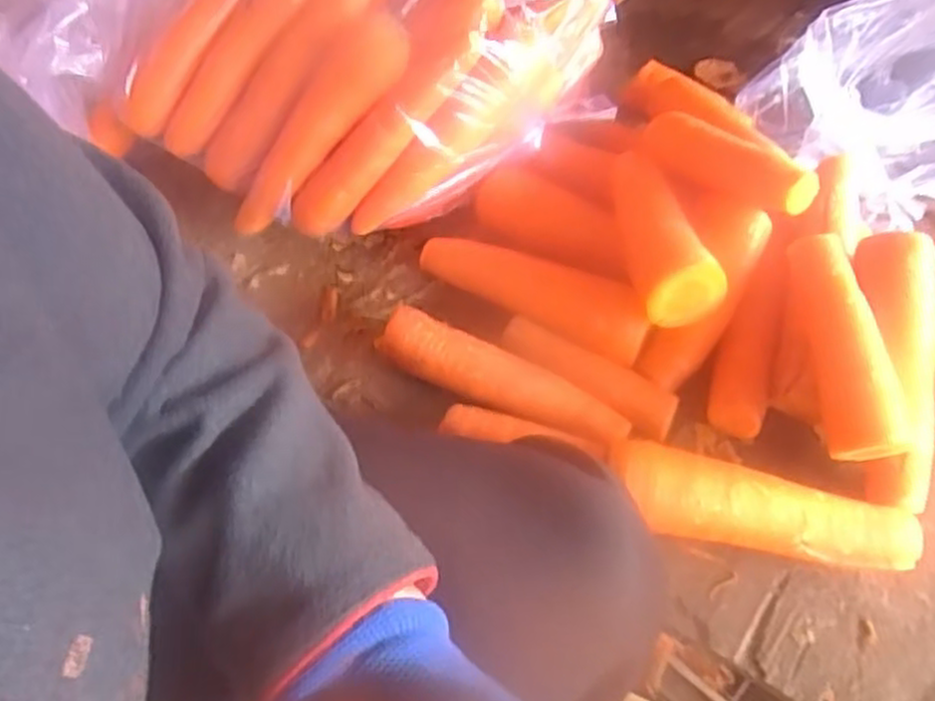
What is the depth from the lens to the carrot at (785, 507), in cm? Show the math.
Opposite edges: (620, 479), (924, 540)
Physical span across the view ≈ 19.2 cm
Span in the image = √((924 - 620)² + (540 - 479)²) = 310 px
Focal length ≈ 760 px
Depth = focal length × physical span / span in the image = 760 × 19.2 / 310 = 47.1 cm
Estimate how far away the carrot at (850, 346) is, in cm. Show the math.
Opposite edges: (822, 233), (873, 460)
Physical span across the view ≈ 14.8 cm
Span in the image = √((873 - 822)² + (460 - 233)²) = 233 px
Depth = focal length × physical span / span in the image = 760 × 14.8 / 233 = 48.3 cm
